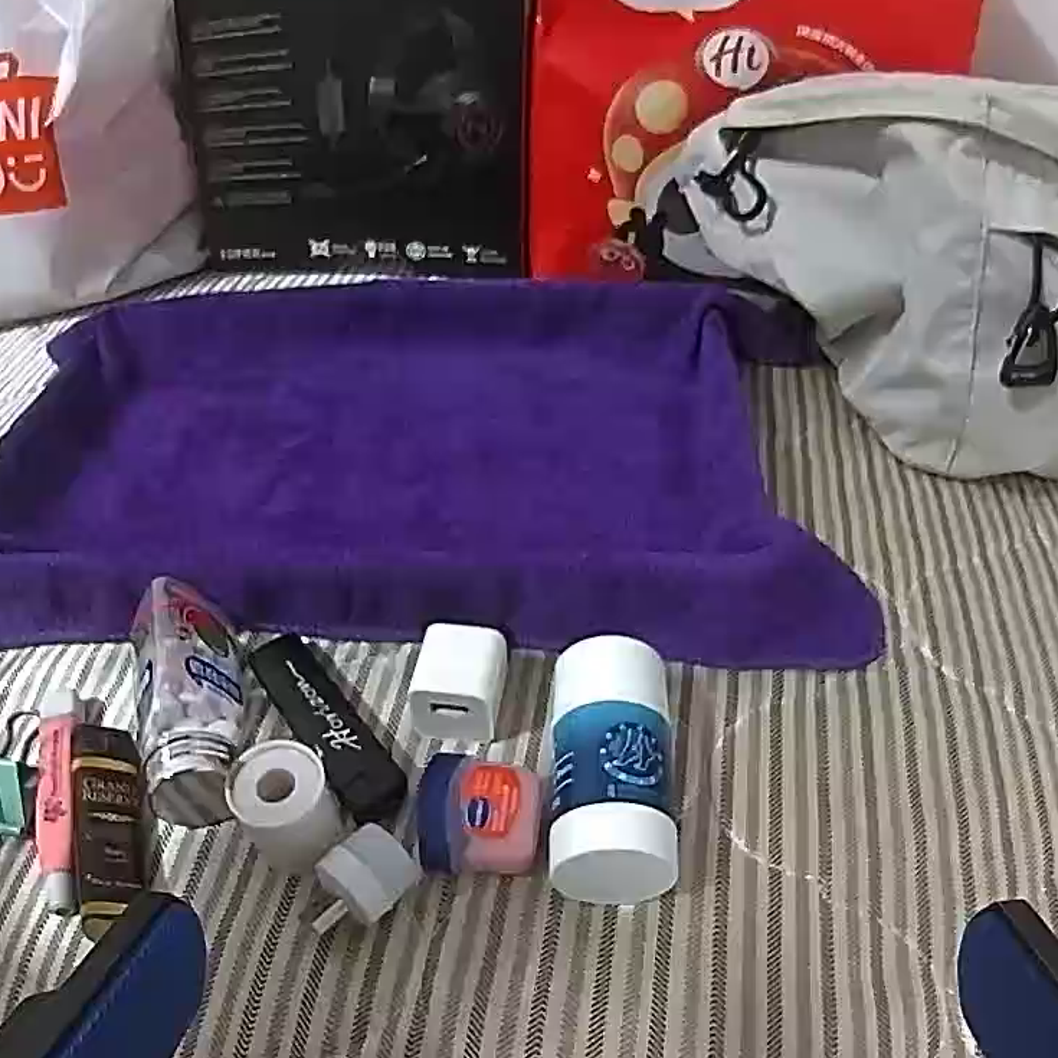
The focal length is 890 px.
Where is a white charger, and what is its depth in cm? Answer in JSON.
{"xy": [457, 683], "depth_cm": 27.2}
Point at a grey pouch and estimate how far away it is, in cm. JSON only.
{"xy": [1025, 274], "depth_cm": 30.9}
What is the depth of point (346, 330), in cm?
42.5
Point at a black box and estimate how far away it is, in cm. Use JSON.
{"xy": [359, 87], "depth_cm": 41.2}
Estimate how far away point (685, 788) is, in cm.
27.8
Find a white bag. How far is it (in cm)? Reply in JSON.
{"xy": [28, 98], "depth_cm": 35.2}
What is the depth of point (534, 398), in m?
0.409
